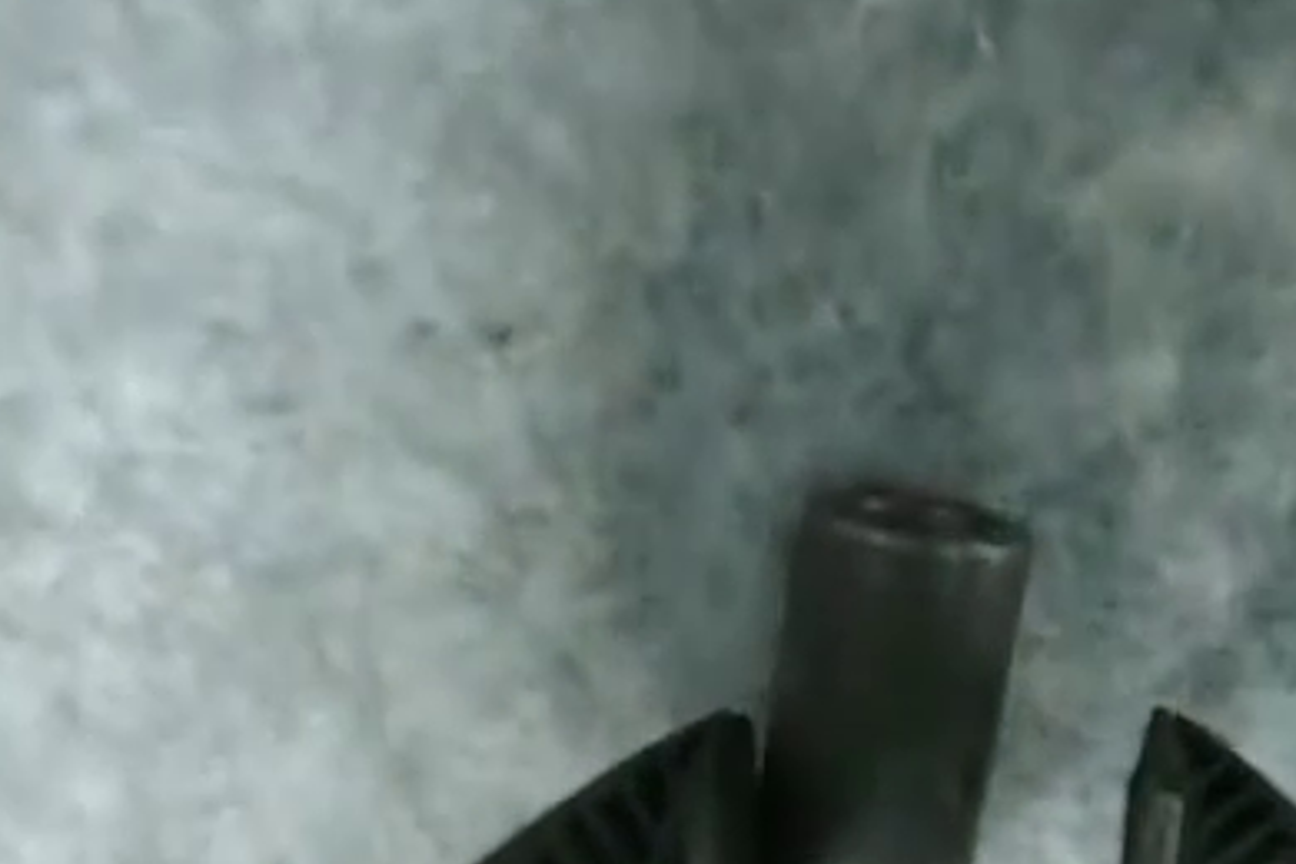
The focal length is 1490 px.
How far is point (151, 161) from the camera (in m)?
0.113
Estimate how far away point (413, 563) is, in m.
0.119
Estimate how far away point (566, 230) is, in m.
0.115
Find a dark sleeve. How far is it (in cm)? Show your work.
Position in the image: (902, 682)
Endpoints: (770, 708), (992, 748)
Size in the image = sqrt((992 - 770)^2 + (748 - 708)^2) = 226 px
Actual size ≈ 1.7 cm
Distance from the camera = focal length * actual size / size in the image = 1490 * 1.7 / 226 = 11.2 cm
